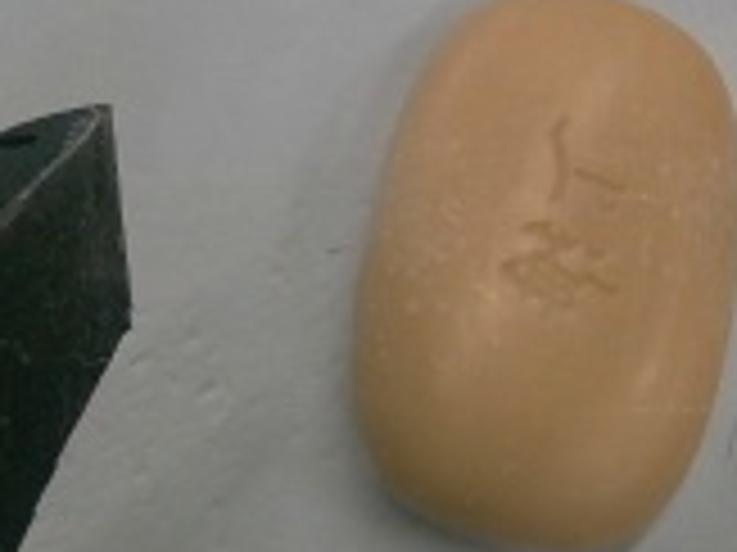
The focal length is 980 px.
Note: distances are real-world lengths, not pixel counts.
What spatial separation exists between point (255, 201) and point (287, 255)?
0.037 ft

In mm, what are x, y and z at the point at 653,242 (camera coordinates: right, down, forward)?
(42, -5, 144)

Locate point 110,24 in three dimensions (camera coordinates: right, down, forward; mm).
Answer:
(-47, -46, 180)

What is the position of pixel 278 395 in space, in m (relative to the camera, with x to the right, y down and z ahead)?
(-0.015, 0.019, 0.163)

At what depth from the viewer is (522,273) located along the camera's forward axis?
14.2 cm

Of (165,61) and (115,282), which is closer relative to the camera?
(115,282)

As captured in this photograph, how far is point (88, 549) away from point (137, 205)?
0.056 metres

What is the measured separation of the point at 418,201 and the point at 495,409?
33mm

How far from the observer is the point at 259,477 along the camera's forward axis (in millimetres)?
160

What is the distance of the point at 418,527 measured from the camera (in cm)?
15.9

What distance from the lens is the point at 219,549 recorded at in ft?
0.514

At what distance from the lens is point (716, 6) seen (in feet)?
0.604

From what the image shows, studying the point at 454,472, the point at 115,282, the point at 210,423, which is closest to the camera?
the point at 115,282

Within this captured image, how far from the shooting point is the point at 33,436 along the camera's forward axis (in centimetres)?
8.8

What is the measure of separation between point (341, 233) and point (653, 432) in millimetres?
62

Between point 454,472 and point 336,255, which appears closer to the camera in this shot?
point 454,472

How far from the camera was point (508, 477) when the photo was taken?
14.0 centimetres

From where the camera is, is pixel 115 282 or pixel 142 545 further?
pixel 142 545

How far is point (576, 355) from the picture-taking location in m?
0.140

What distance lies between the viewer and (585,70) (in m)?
0.151

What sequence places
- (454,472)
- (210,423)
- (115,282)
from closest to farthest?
(115,282), (454,472), (210,423)

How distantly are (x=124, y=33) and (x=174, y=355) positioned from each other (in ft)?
0.198

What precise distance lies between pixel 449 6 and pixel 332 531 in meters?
0.096
